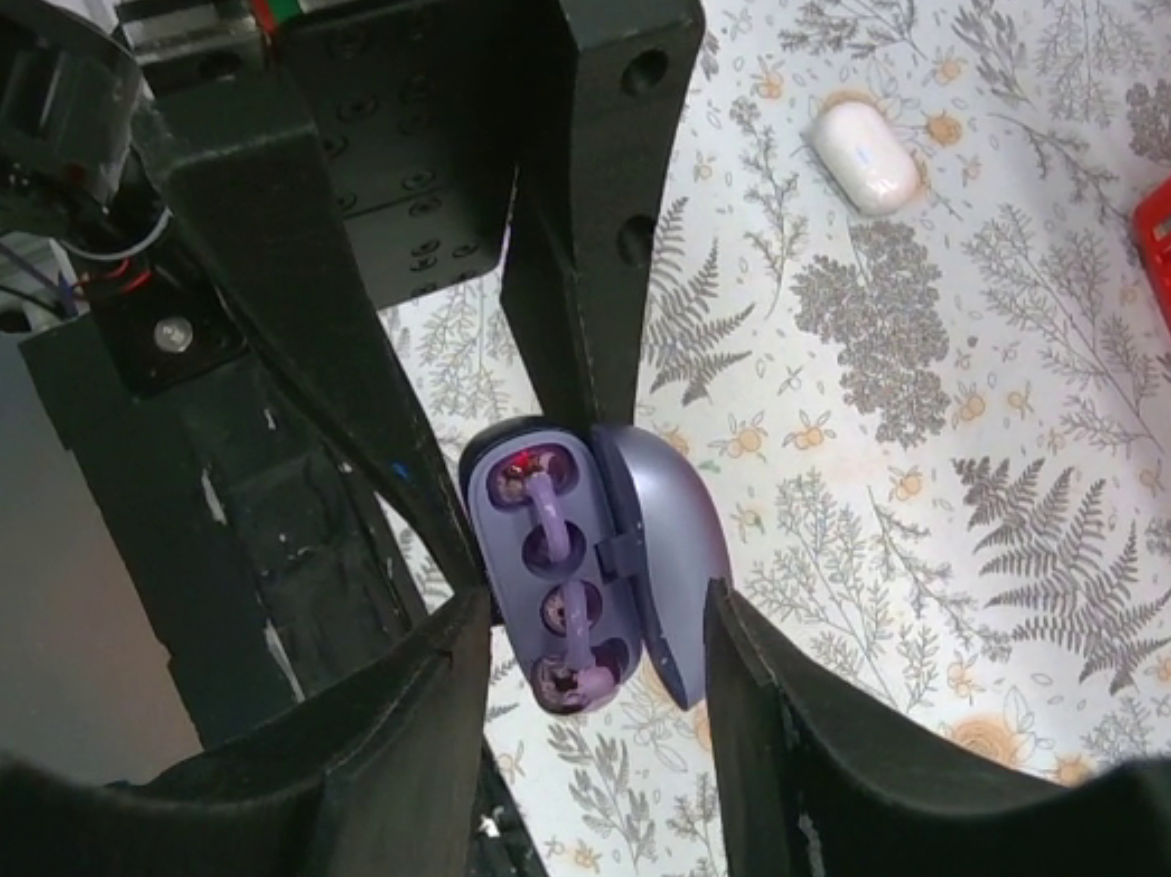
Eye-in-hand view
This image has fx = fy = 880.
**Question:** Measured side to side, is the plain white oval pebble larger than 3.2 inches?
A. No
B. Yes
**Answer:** A

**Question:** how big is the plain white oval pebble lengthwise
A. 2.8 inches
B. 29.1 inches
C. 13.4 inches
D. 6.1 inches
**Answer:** A

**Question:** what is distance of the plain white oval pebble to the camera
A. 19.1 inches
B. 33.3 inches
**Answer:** A

